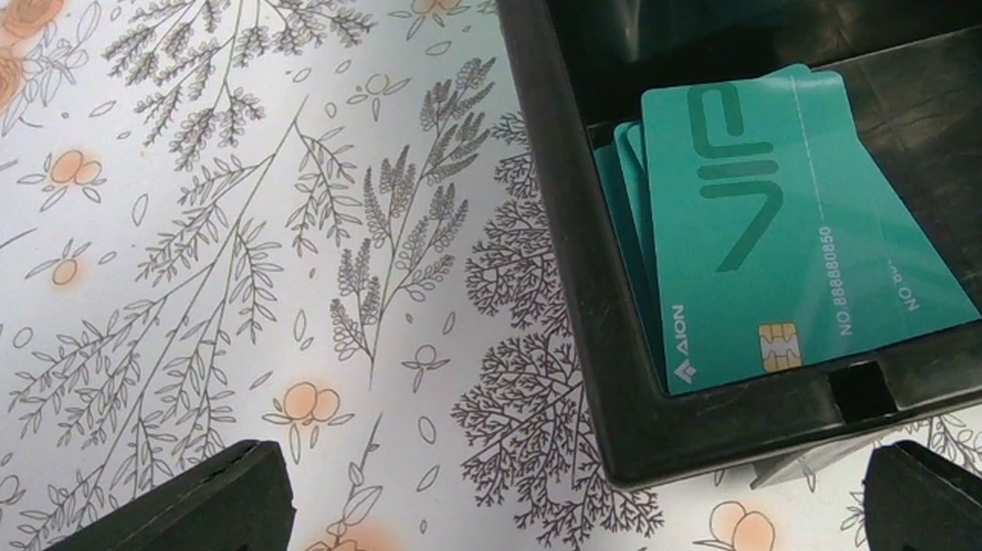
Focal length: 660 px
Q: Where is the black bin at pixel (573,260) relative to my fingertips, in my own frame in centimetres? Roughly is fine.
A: 0 centimeters to the left / 3 centimeters up / 2 centimeters forward.
